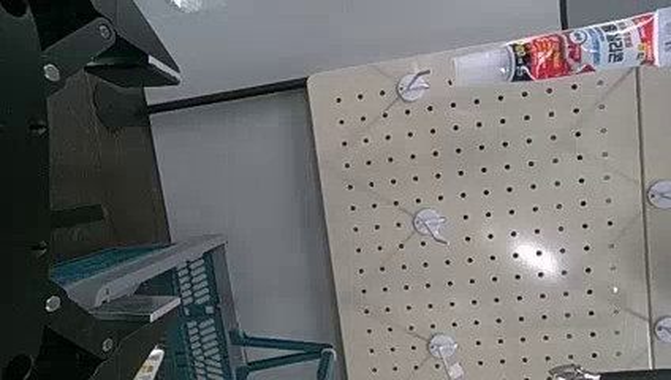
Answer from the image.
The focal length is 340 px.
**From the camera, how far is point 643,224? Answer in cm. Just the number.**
42.4

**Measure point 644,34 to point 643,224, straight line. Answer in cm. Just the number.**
23.4

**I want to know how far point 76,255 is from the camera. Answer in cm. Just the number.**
37.9

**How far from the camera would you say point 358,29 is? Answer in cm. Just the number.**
47.3

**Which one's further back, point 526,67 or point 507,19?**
point 507,19

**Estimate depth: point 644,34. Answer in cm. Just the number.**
31.9

